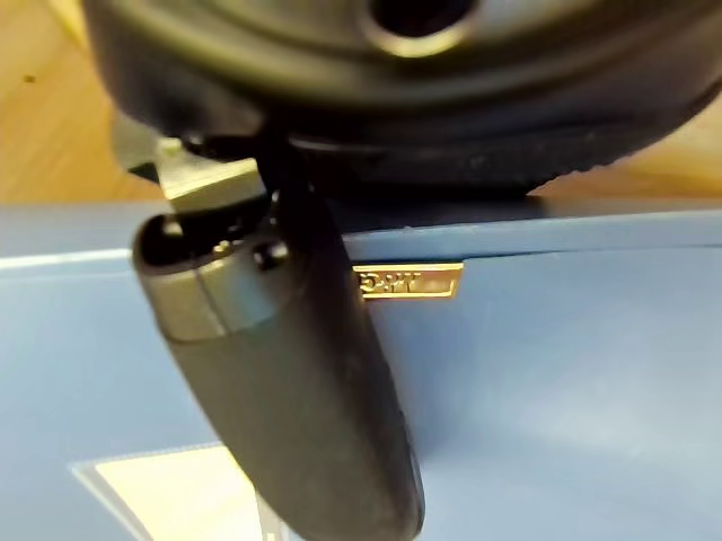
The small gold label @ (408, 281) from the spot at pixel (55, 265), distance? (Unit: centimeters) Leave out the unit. 8.8
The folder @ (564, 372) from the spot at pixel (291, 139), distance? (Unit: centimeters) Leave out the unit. 10.7
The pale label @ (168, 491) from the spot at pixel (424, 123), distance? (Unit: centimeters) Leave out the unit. 16.3
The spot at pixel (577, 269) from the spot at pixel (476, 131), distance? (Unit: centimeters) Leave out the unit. 5.4
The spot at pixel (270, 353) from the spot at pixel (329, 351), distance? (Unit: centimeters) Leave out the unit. 1.2
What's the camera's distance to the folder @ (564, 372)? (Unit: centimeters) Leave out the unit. 11.1
